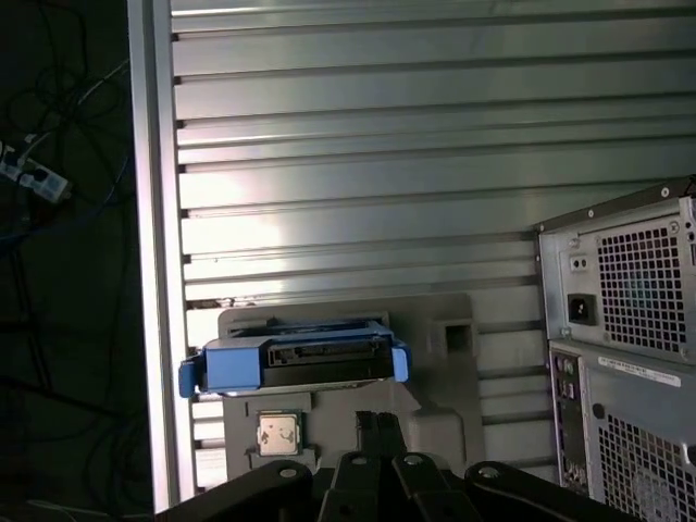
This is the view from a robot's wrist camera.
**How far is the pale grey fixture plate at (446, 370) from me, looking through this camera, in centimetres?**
37.0 centimetres

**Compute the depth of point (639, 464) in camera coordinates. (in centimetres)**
26.5 centimetres

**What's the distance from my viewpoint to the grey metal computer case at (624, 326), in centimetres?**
29.2 centimetres

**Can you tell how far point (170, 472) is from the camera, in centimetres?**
36.3 centimetres

